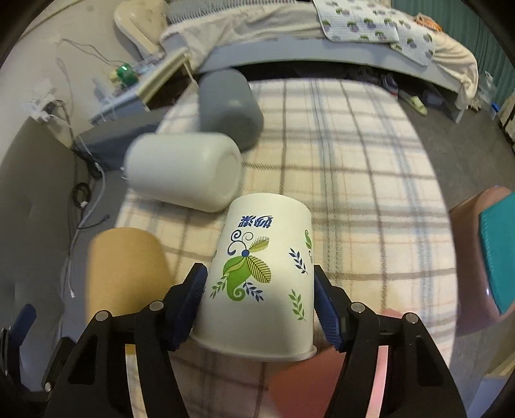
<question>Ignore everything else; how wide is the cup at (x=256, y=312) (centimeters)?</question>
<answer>approx. 5.2cm</answer>
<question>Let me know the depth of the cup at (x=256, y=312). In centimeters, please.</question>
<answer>approx. 7.4cm</answer>
